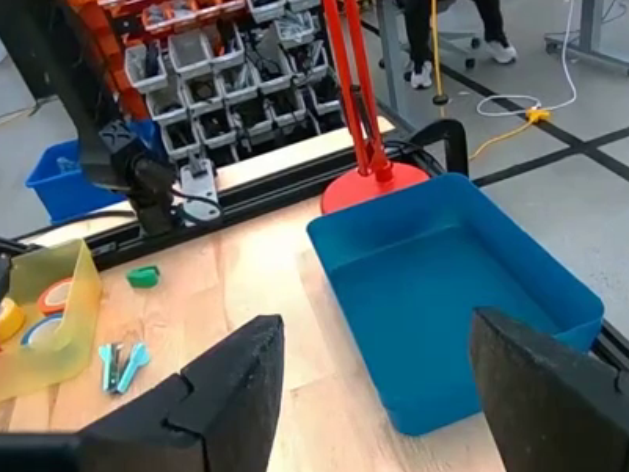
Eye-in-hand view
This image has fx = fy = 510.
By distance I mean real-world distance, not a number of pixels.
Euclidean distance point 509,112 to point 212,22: 154 cm
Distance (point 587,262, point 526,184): 53 cm
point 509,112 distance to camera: 263 cm
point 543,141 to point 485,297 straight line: 208 cm
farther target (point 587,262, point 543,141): point 543,141
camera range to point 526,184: 208 cm
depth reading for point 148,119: 239 cm
